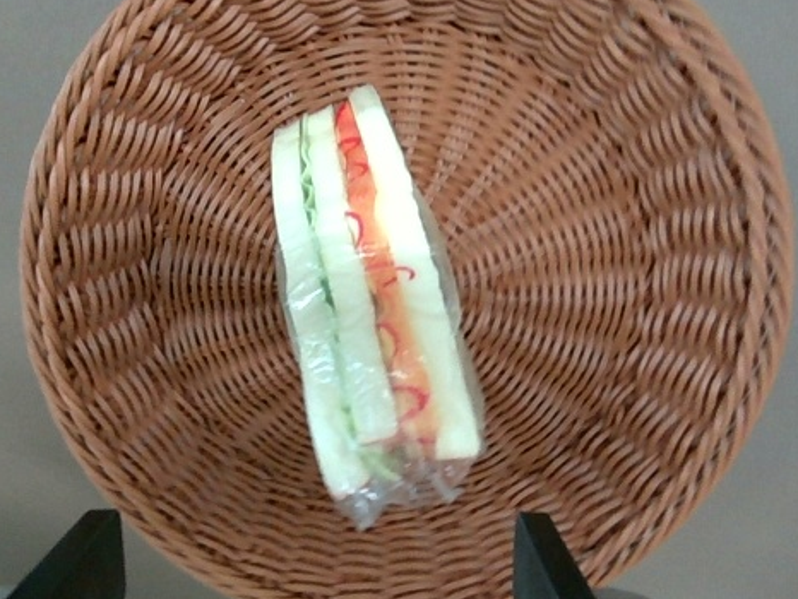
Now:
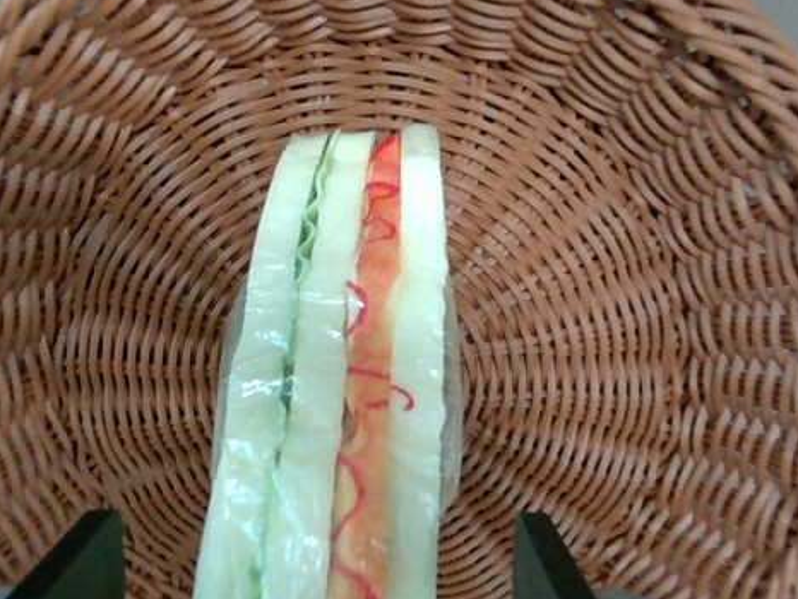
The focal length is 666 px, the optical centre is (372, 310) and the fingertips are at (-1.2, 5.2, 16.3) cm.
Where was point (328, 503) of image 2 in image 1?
[376, 350]
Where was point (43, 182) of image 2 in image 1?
[117, 231]
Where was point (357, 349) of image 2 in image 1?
[366, 254]
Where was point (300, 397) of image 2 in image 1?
[337, 294]
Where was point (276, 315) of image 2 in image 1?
[305, 252]
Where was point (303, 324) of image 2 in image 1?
[325, 250]
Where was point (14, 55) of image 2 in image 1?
[71, 147]
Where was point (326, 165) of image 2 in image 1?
[305, 141]
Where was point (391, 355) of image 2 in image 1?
[389, 248]
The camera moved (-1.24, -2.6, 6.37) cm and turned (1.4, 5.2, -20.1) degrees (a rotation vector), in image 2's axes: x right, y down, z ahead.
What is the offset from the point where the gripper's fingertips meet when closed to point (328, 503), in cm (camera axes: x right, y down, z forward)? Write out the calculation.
In image 1: (376, 350)
Lens distortion: small
Corrected for the turn = (376, 350) rotated by (-1.4, -5.2, 20.1) degrees = (300, 355)
Disparity in y = 355 - 503 = -148 px
Pixels from centre = 355 - 310 = 45 px
Depth = (focal length * move down - pixels from centre * move ahead) / disparity = (666 * (-2.6) - 45 * 6.37) / (-148) = (-1731.6 - 286.65) / (-148) = -2018.25 / (-148) = 13.6 cm
Right of the camera = (x - centre x) * depth / focal length = (328 - 372) * 13.6 / 666 = -0.9 cm
Down from the camera = (y - centre y) * depth / focal length = (503 - 310) * 13.6 / 666 = 3.9 cm
From the fingertips = (right, down, depth) - fingertips = (-0.9, 3.9, 13.6) - (-1.2, 5.2, 16.3) = (0.3, -1.3, -2.7) cm
Between the fingers? maybe
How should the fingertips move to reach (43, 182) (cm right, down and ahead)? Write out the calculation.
In image 1: (117, 231)
Lens distortion: small
Corrected for the turn = (117, 231) rotated by (-1.4, -5.2, 20.1) degrees = (90, 148)
Disparity in x = 90 - 43 = 47 px
Pixels from centre = 90 - 372 = -282 px
Depth = (focal length * move right - pixels from centre * move ahead) / disparity = (666 * (-1.24) - (-282) * 6.37) / 47 = (-825.84 - (-1796.34)) / 47 = 970.5 / 47 = 20.6 cm
Right of the camera = (x - centre x) * depth / focal length = (43 - 372) * 20.6 / 666 = -10.2 cm
Down from the camera = (y - centre y) * depth / focal length = (182 - 310) * 20.6 / 666 = -4.0 cm
From the fingertips = (right, down, depth) - fingertips = (-10.2, -4.0, 20.6) - (-1.2, 5.2, 16.3) = (-9.0, -9.2, 4.3) cm
Between the fingers? no
